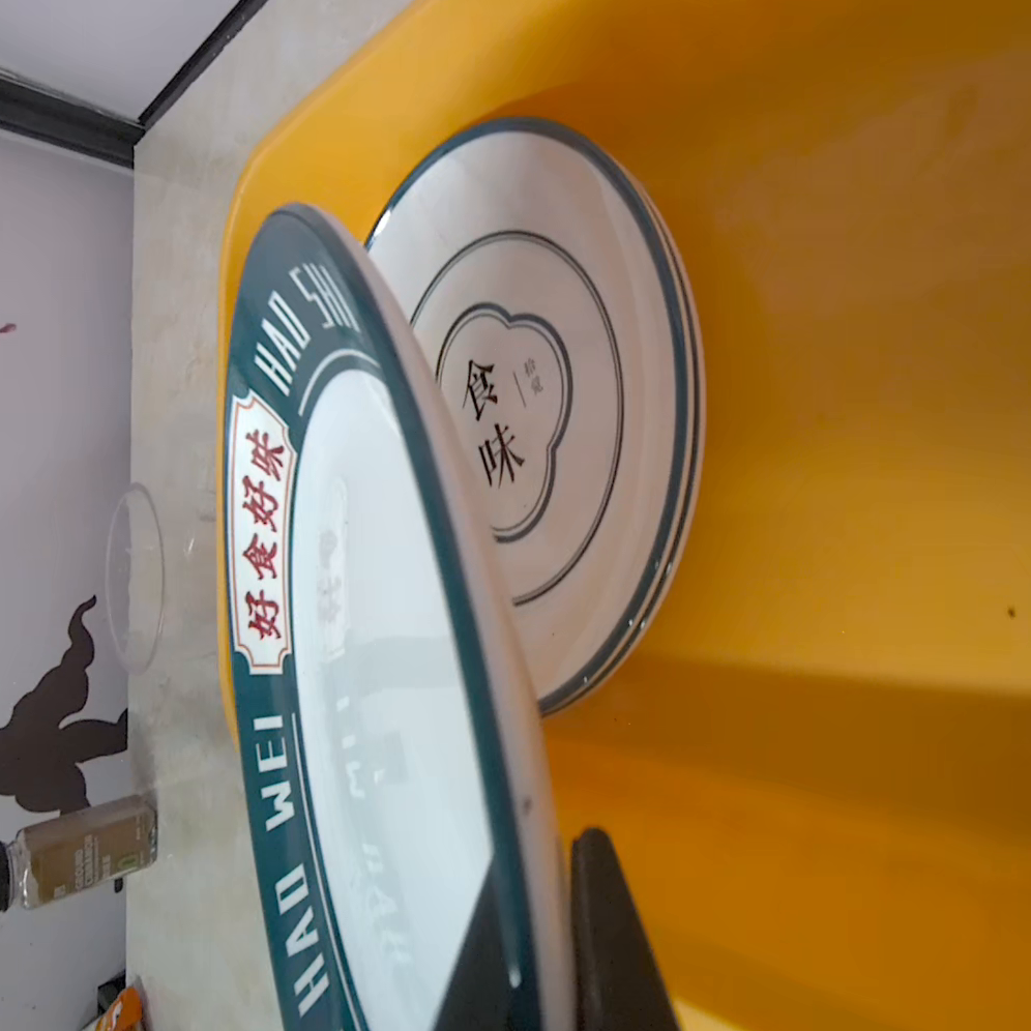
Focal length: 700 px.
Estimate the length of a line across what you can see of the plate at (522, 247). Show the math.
Real size ≈ 16.0 cm
Edge pixels: (476, 128), (657, 607)
Size in pixels = √((657 − 476)² + (607 − 128)²) = 512 px
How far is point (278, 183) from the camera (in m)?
0.286
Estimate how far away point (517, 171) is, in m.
0.230
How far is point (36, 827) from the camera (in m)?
0.501
